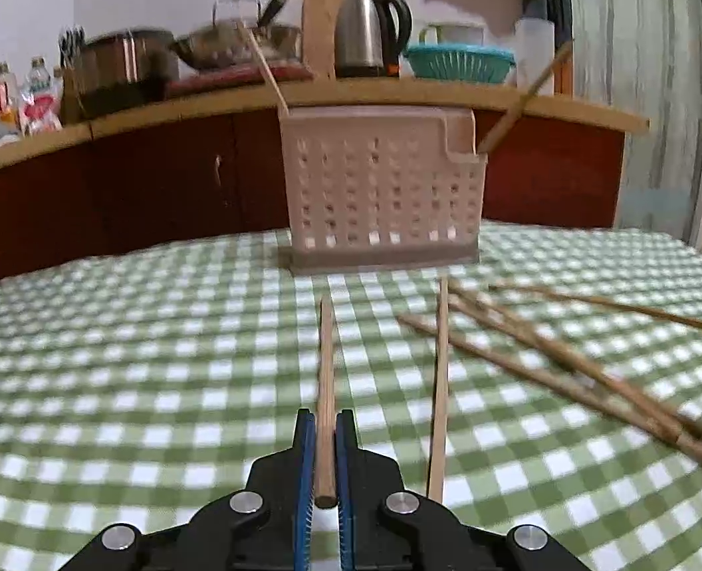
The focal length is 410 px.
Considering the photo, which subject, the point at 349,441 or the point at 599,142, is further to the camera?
the point at 599,142

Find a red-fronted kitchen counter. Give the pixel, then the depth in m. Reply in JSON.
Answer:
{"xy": [126, 191], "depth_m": 0.796}

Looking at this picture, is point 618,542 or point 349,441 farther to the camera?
point 618,542

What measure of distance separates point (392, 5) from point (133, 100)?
2.118 feet

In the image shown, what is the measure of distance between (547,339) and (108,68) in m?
1.055

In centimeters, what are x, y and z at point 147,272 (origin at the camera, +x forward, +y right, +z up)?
(39.4, -21.2, 1.7)

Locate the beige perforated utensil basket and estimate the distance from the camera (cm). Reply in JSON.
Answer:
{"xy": [382, 191], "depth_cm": 34.3}

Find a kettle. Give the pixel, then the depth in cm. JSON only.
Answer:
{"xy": [369, 35], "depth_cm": 78.0}

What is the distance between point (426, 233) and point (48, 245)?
72.6cm

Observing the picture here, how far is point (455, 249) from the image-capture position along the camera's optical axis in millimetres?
383

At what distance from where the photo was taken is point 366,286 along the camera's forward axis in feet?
1.152

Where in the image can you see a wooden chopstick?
(326,371)

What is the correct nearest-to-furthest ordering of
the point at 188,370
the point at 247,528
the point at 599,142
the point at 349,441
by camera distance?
1. the point at 247,528
2. the point at 349,441
3. the point at 188,370
4. the point at 599,142

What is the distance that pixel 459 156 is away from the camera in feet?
1.120

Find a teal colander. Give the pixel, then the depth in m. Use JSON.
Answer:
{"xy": [458, 62], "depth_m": 0.848}

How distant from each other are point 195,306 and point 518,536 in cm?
31.1

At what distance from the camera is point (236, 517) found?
0.222ft

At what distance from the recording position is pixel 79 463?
0.165 metres

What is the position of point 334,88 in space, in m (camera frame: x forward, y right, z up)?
(0.645, -0.024, 0.337)

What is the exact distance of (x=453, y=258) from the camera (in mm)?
386

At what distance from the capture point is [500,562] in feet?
0.194

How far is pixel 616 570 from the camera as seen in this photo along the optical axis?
0.369 feet
